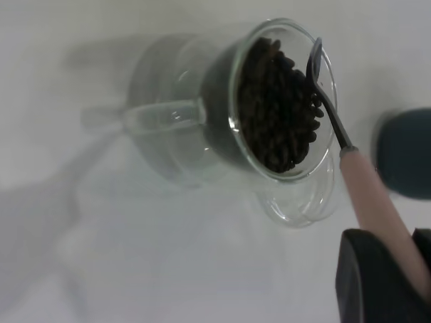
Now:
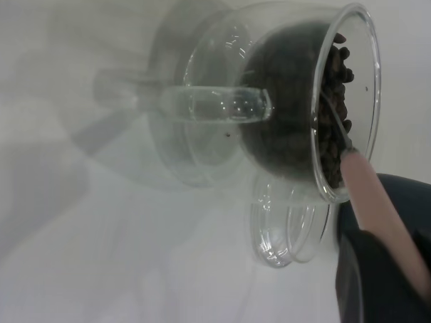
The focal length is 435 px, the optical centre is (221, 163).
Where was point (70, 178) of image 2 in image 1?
[68, 211]
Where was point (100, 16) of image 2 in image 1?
[54, 84]
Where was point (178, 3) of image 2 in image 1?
[123, 43]
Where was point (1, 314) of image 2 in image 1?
[43, 317]
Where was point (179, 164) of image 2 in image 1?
[168, 170]
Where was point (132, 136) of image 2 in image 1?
[113, 163]
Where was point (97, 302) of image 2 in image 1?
[123, 293]
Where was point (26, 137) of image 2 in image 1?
[22, 193]
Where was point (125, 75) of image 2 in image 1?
[91, 119]
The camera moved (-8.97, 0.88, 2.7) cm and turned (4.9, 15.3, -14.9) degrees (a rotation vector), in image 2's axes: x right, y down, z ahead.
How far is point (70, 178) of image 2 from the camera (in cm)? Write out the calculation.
Match in image 1: (68, 211)
Lens distortion: small
With the camera's turn undone = (68, 211) rotated by (-4.9, -15.3, 14.9) degrees = (-95, 194)
Parallax in x = -95 - 70 = -165 px
Pixels from centre = -95 - 221 = -316 px
Depth = (focal length · move right - pixels from centre · move ahead) / parallax = (435 · (-8.97) - (-316) · 2.7) / (-165) = (-3901.95 - (-853.2)) / (-165) = -3048.75 / (-165) = 18.5 cm
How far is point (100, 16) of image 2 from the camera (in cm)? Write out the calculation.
Match in image 1: (54, 84)
Lens distortion: small
With the camera's turn undone = (54, 84) rotated by (-4.9, -15.3, 14.9) degrees = (-66, 51)
Parallax in x = -66 - 100 = -166 px
Pixels from centre = -66 - 221 = -287 px
Depth = (focal length · move right - pixels from centre · move ahead) / parallax = (435 · (-8.97) - (-287) · 2.7) / (-166) = (-3901.95 - (-774.9)) / (-166) = -3127.05 / (-166) = 18.8 cm
